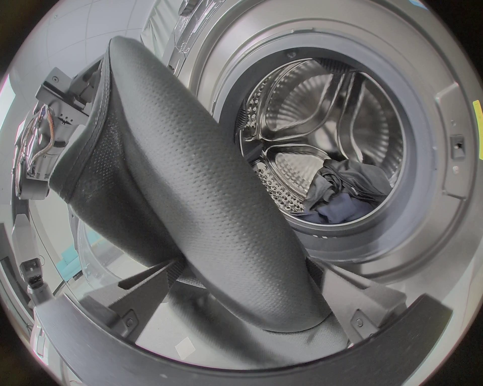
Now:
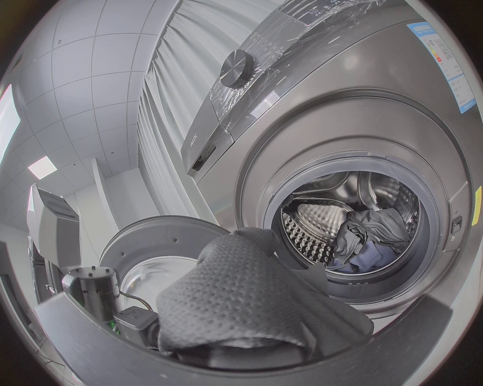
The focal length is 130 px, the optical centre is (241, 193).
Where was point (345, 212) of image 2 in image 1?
[322, 163]
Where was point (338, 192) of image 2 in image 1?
[318, 141]
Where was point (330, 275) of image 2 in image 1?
[293, 221]
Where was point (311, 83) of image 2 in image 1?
out of view
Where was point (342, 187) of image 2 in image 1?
[322, 136]
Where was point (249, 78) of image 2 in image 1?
[196, 4]
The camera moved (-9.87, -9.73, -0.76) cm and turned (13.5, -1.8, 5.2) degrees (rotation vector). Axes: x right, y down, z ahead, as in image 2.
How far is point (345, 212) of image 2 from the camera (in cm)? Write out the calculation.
Same point in image 1: (322, 163)
Lens distortion: too large to triangulate
Depth by eye ≈ 37.7 cm
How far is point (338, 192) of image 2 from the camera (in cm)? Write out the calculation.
Same point in image 1: (318, 141)
Lens distortion: too large to triangulate
Depth by eye ≈ 37.1 cm
